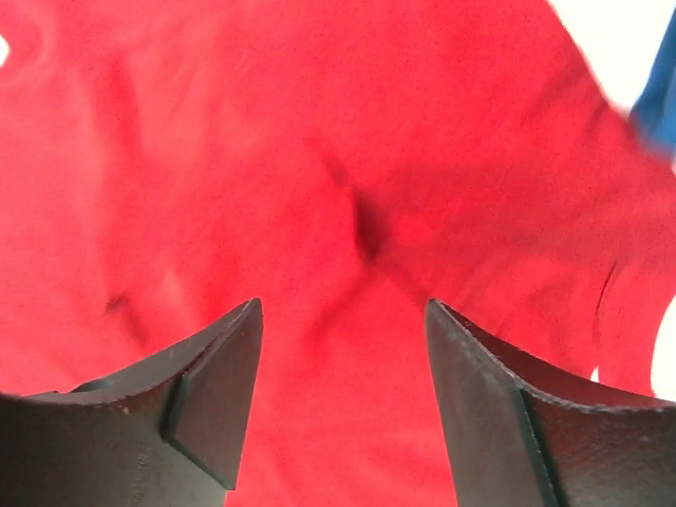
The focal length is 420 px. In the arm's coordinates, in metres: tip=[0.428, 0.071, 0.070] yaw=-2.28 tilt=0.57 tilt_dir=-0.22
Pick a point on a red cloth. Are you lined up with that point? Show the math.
Red cloth: at (345, 163)
Going straight down, the gripper lands at: (379, 254)
Error right in the picture ≈ -0.016 m
Error up in the picture ≈ 0.043 m
Picture right, in the arm's axes = (cos(yaw), sin(yaw)) = (cos(-2.28), sin(-2.28)) = (-0.651, -0.759)
Picture up, in the arm's axes = (-sin(yaw), cos(yaw)) = (0.759, -0.651)
Move = error right × picture right + error up × picture up = -0.016 × (-0.651, -0.759) + 0.043 × (0.759, -0.651) = (0.043, -0.016) m
New position = tip + move = (0.428, 0.071) + (0.043, -0.016) = (0.471, 0.055) m
Distance to move = √(0.043² + (-0.016)²) = 0.046 m
Lined up (within 0.02 m)? 0.046 ≥ 0.02, so no
